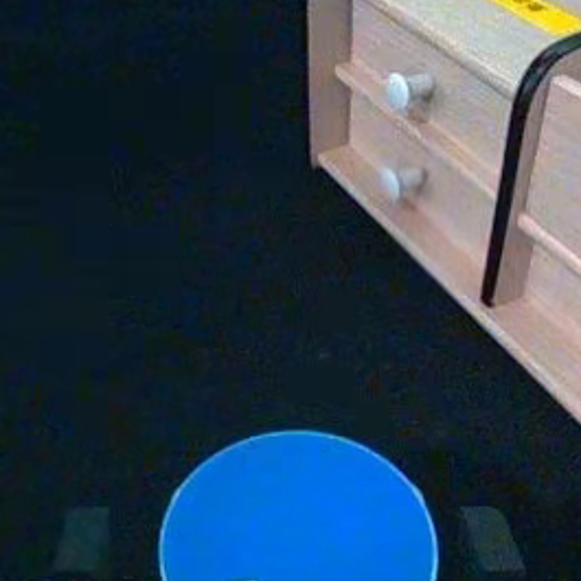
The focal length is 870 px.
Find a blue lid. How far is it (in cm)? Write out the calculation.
Pixel: (297, 555)
Opposite edges: (161, 553), (437, 553)
Size in the image = 437 − 161 = 276 px
Real size ≈ 5.3 cm
Distance = focal length × real size ÷ size in the image = 870 × 5.3 ÷ 276 = 16.7 cm
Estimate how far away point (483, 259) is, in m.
0.291
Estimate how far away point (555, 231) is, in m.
0.248
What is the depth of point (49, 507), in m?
0.241
